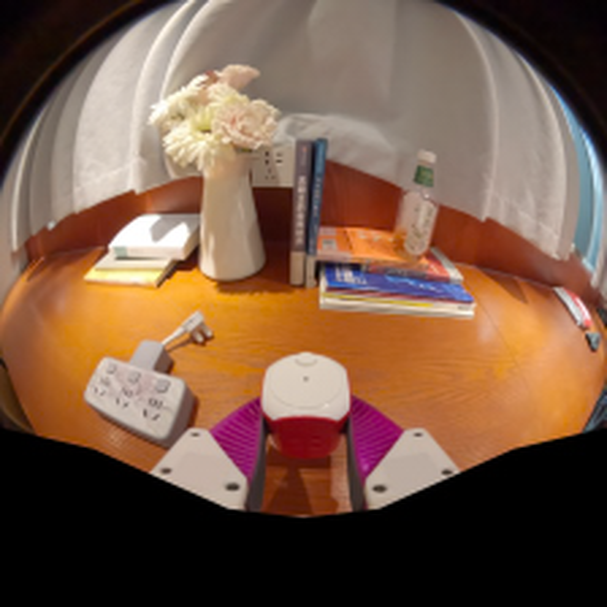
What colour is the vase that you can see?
The vase is white.

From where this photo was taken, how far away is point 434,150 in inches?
It's about 13.1 inches away.

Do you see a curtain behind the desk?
Yes, a pale curtain hangs behind the desk.

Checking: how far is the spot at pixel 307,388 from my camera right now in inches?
I'd estimate 4.8 inches.

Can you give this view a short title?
Desk with flowers and books

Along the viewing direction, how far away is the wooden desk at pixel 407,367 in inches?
11.0 inches, roughly.

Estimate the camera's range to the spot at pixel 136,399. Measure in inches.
Depth: 7.2 inches.

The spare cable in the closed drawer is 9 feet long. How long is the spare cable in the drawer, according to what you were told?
The spare cable is 9 feet long.

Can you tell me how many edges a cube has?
12 edges

